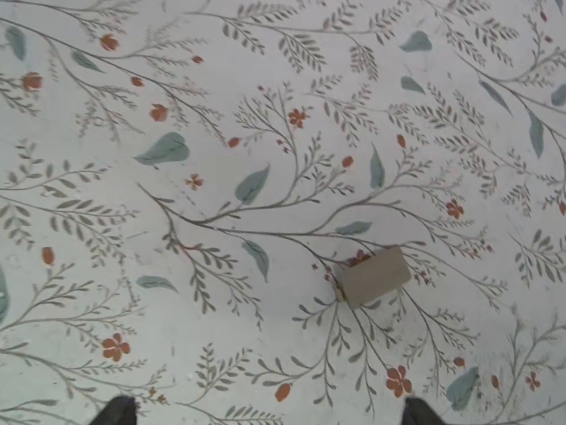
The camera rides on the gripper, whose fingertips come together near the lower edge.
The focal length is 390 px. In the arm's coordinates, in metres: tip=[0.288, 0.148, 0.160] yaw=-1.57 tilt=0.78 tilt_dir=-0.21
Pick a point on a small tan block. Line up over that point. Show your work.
Small tan block: pixel (373, 275)
Where the gripper would land: (213, 362)
Gap right in the image ≈ 0.105 m
Gap up in the image ≈ 0.050 m
Image right, in the arm's axes = (cos(yaw), sin(yaw)) = (cos(-1.57), sin(-1.57)) = (0.001, -1.000)
Image up, in the arm's axes = (-sin(yaw), cos(yaw)) = (1.000, 0.001)
Move = gap right · image right + gap up · image up = 0.105 · (0.001, -1.000) + 0.050 · (1.000, 0.001) = (0.050, -0.105) m
New position = tip + move = (0.288, 0.148) + (0.050, -0.105) = (0.338, 0.043) m
Length of the move = √(0.050² + (-0.105)²) = 0.116 m
Lined up before the move (within 0.02 m)? 0.116 ≥ 0.02, so no
